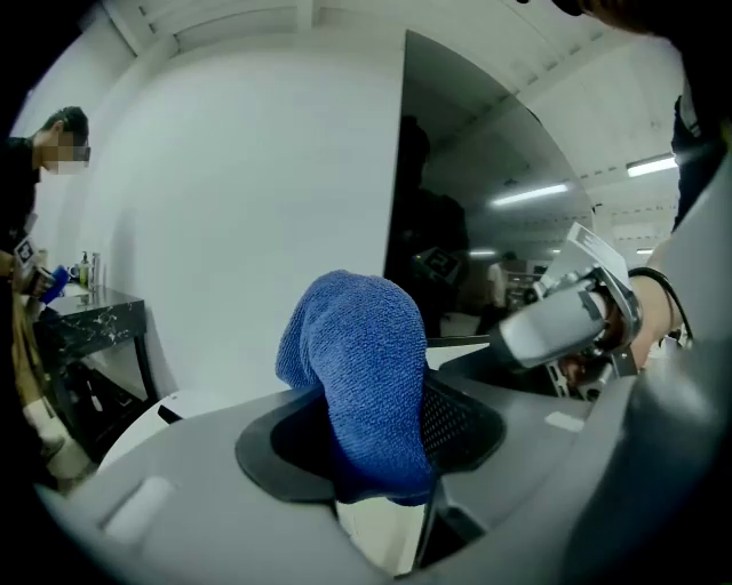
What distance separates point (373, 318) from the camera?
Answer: 6.9 cm or so.
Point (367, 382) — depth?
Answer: 5.6 cm.
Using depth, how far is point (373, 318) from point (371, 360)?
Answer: Somewhere around 1.7 cm.
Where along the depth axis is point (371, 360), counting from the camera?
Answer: It's about 5.9 cm away.
